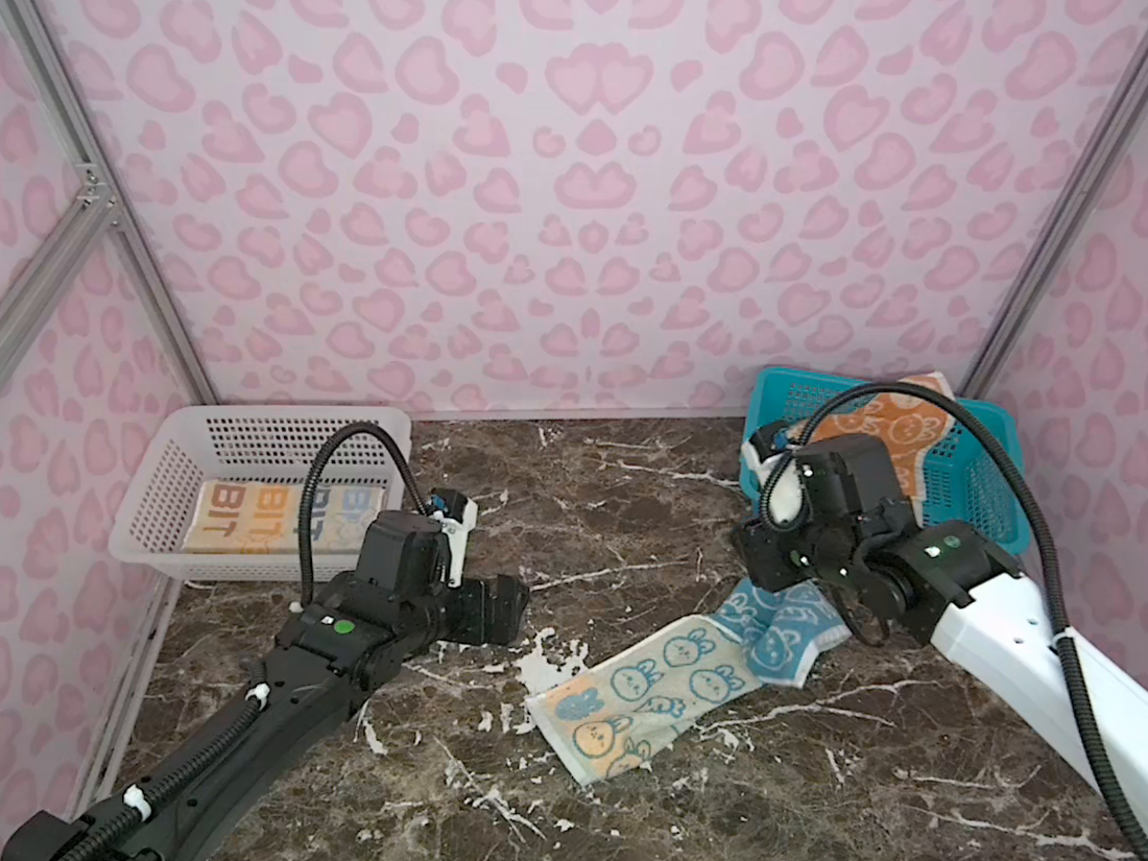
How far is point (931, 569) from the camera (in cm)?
53.5
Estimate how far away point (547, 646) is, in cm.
97.7
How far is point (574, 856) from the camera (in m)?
0.82
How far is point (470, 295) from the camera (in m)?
1.10
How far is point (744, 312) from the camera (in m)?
1.13
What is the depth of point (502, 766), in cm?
88.2
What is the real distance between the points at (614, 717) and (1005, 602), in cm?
47.0
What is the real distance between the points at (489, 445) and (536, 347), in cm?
16.5
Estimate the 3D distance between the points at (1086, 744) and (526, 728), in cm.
59.4
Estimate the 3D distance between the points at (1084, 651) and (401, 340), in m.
0.93
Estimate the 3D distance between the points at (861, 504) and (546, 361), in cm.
68.0
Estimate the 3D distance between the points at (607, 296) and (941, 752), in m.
0.71
